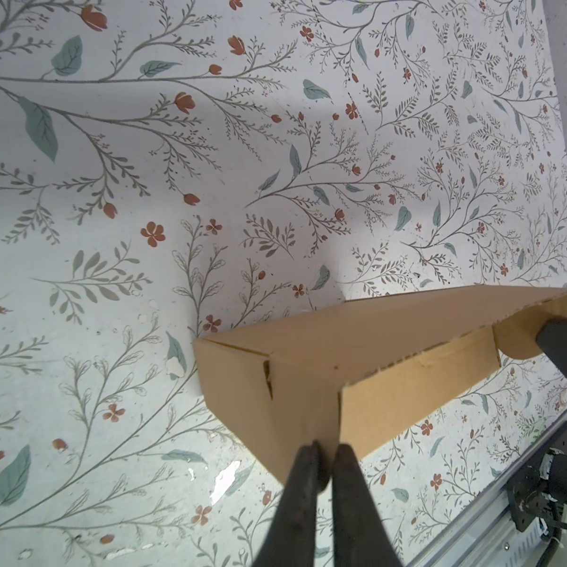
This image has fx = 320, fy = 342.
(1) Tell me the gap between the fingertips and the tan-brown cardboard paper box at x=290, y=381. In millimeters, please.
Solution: 27 mm, roughly.
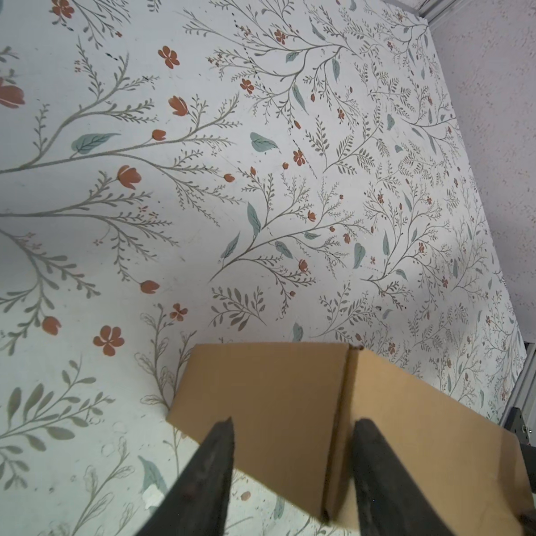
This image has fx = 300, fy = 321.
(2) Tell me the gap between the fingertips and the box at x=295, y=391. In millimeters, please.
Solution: 17 mm, roughly.
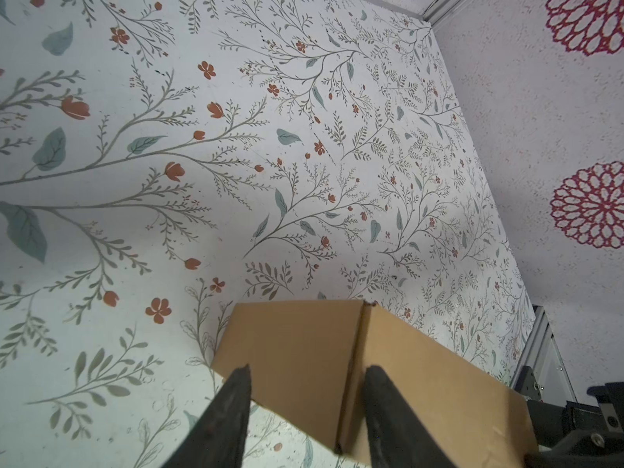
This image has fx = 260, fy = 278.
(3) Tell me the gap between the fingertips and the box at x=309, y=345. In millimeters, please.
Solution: 19 mm, roughly.
